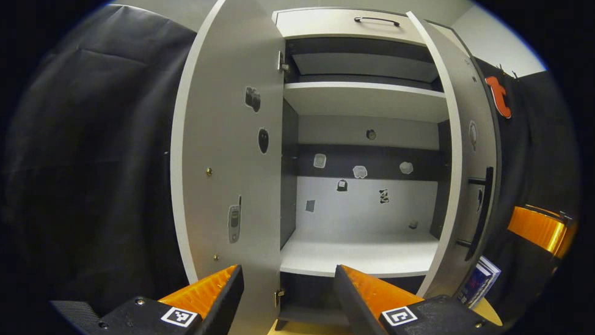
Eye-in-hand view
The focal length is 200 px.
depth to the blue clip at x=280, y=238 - No blue clip in this image
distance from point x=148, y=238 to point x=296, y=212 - 55.3 cm
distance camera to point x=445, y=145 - 50.9 cm
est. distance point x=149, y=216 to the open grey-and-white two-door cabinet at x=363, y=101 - 77.9 cm
